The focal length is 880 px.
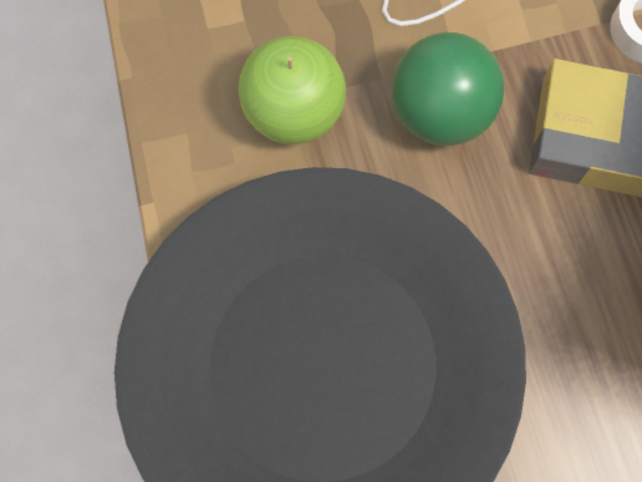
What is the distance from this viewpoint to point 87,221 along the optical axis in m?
1.433

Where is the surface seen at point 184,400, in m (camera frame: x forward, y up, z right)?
(0.495, -0.088, -0.075)

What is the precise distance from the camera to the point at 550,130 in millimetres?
518

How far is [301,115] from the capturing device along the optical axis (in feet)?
1.644

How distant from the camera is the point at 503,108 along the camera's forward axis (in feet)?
1.818

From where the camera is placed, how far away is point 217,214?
513mm

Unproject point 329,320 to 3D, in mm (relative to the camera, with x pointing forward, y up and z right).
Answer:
(512, -46, 5)

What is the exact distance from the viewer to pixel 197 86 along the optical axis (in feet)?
1.837

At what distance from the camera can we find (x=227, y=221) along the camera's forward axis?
20.25 inches

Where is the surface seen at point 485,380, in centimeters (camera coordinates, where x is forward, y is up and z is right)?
(49.1, -7.8, 9.2)

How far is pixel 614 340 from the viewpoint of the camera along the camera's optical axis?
512 mm

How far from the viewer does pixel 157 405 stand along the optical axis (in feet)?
1.601
